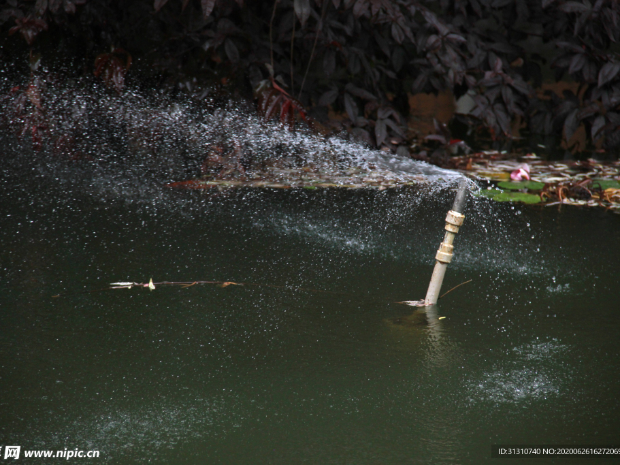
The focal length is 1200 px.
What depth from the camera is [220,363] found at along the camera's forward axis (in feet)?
12.2

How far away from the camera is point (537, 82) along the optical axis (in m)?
10.3

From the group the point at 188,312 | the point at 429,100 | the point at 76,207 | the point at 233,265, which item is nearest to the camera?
the point at 188,312

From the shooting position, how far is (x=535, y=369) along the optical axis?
3748 millimetres

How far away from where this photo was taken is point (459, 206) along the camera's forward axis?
424 cm

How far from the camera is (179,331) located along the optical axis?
4.08m

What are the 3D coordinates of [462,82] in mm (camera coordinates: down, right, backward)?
(-1108, 1128, -8896)

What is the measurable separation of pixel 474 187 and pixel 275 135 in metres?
1.79

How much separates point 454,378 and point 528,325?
0.81 metres

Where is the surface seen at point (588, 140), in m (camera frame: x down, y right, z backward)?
(-0.82, 2.49, -10.75)

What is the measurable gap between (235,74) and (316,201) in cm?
136

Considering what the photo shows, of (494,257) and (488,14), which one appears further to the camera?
(488,14)

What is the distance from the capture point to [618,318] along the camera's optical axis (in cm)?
439

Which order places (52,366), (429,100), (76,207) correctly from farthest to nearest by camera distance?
(429,100), (76,207), (52,366)

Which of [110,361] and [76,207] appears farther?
[76,207]

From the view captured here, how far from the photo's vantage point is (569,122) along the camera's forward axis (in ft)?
29.4

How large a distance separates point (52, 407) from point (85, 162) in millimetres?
5397

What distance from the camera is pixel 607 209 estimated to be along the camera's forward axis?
7130 millimetres

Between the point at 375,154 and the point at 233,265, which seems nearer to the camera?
the point at 233,265

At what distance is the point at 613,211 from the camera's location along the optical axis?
707 centimetres

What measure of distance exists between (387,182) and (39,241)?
3.18 meters

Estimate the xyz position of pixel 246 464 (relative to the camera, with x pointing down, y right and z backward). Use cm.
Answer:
(54, -15, -279)

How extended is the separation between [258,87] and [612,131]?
8.56 ft
